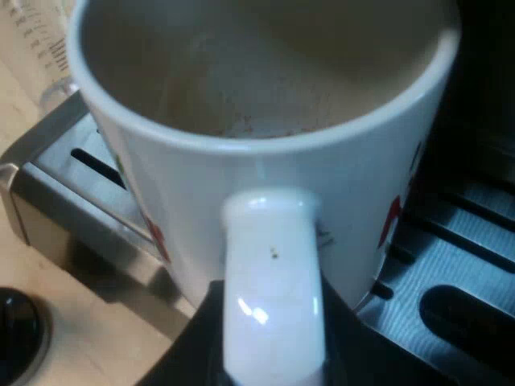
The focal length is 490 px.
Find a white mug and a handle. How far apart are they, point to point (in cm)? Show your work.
White mug: pixel (242, 208), depth ≈ 9.2 cm
Handle: pixel (274, 341), depth ≈ 7.7 cm
Offset in the image plane ≈ 2.1 cm
Depth offset = 9.2 - 7.7 = 1.5 cm
Straight-line distance = sqrt(offset in the image plane^2 + depth offset^2) = sqrt(2.1^2 + 1.5^2) = 2.6 cm
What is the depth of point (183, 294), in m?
0.177
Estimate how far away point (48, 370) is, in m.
0.221
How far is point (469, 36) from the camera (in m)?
0.170
